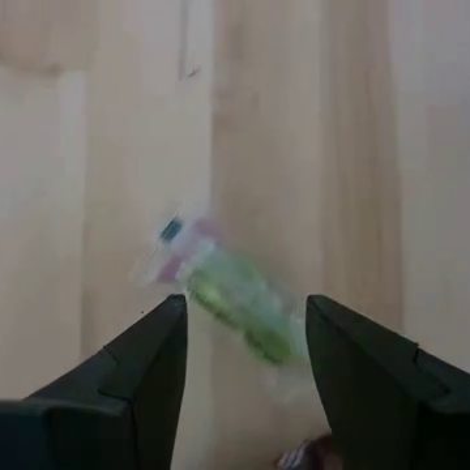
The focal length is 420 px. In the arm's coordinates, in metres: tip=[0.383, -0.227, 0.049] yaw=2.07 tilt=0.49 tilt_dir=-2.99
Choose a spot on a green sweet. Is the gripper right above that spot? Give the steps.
Green sweet: pixel (239, 303)
Spot straight below the gripper: (215, 305)
Error right in the picture ≈ 0.009 m
Error up in the picture ≈ 0.000 m
Picture right, in the arm's axes = (cos(yaw), sin(yaw)) = (cos(2.07), sin(2.07)) = (-0.479, 0.878)
Picture up, in the arm's axes = (-sin(yaw), cos(yaw)) = (-0.878, -0.479)
Move = error right × picture right + error up × picture up = 0.009 × (-0.479, 0.878) + 0.000 × (-0.878, -0.479) = (-0.004, 0.008) m
Goal = tip + move = (0.383, -0.227) + (-0.004, 0.008) = (0.379, -0.219) m
Distance to move = √((-0.004)² + 0.008²) = 0.009 m
Lined up (within 0.02 m)? 0.009 < 0.02, so yes
